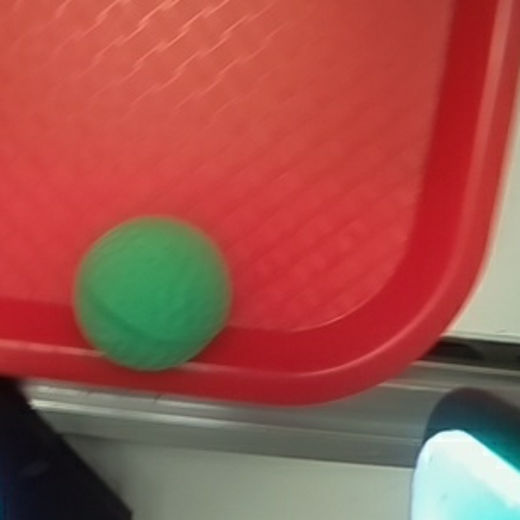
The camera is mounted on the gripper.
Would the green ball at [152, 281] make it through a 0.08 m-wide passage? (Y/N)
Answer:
Y
